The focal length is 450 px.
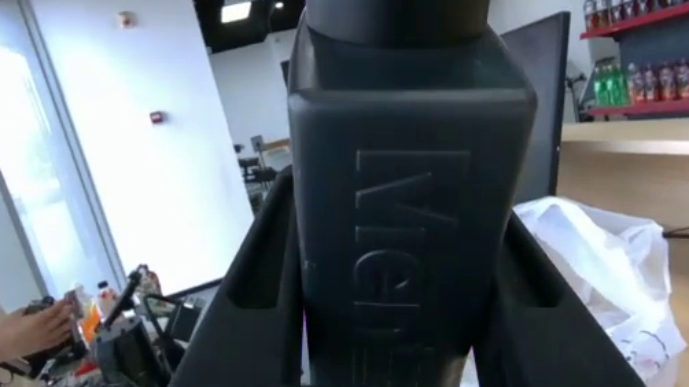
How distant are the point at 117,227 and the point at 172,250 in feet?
1.494

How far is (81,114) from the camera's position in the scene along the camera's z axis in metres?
3.427

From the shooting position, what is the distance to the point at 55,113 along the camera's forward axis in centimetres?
337.1

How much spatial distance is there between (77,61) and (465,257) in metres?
4.013

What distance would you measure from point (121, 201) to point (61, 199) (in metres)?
0.406

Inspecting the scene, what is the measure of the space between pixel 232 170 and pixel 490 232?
12.650 feet

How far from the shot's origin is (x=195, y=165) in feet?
12.204

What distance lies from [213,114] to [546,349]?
3877 mm

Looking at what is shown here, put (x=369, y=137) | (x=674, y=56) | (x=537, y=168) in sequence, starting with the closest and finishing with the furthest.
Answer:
(x=369, y=137), (x=537, y=168), (x=674, y=56)

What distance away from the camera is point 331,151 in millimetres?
62

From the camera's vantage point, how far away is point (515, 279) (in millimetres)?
86

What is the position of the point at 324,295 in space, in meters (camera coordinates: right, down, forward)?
(-0.004, 0.018, 0.080)

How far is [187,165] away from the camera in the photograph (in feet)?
12.138

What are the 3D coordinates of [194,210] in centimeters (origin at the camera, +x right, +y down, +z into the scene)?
(-124.7, 14.6, 375.2)

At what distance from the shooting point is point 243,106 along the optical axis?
538.7 cm

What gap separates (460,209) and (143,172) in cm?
388.6

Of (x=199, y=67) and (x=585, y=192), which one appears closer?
(x=585, y=192)

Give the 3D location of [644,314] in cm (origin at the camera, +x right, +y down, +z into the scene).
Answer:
(28.4, 11.5, 42.2)

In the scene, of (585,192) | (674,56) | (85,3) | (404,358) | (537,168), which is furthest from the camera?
(85,3)

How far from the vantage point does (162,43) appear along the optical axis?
11.672 feet

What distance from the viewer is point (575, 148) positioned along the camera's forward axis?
2.489 feet

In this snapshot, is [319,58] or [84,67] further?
[84,67]

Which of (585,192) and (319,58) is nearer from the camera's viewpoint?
(319,58)
